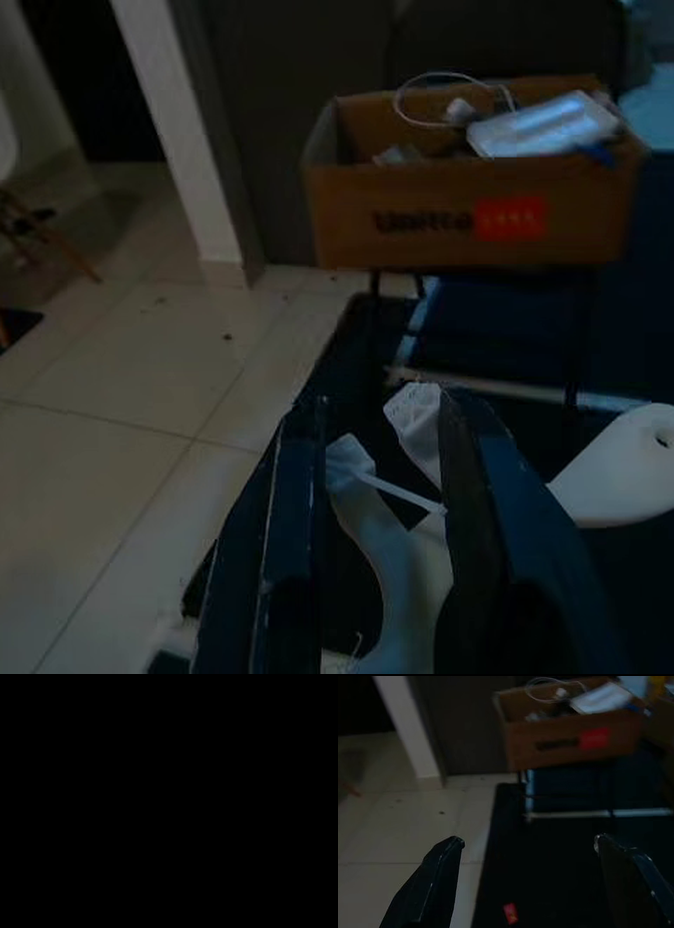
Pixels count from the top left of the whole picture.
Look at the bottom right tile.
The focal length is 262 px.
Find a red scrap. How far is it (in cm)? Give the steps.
Position in the image: (511, 912)
Opposite edges: (507, 903), (514, 923)
Span in the image = sqrt((514 - 507)^2 + (923 - 903)^2) = 21 px
Physical span ≈ 7.3 cm
Distance = focal length * physical span / span in the image = 262 * 7.3 / 21 = 91.1 cm
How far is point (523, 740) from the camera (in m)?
0.831
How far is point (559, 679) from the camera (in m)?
1.048
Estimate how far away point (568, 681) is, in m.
1.018
